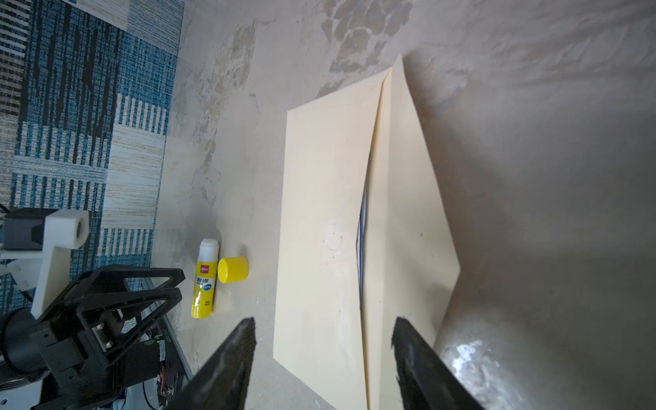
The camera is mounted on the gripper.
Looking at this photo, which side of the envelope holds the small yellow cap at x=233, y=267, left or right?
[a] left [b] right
a
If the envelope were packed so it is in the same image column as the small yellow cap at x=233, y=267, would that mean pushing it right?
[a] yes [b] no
b
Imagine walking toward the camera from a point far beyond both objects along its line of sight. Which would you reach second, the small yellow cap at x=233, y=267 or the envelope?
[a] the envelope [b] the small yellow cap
a
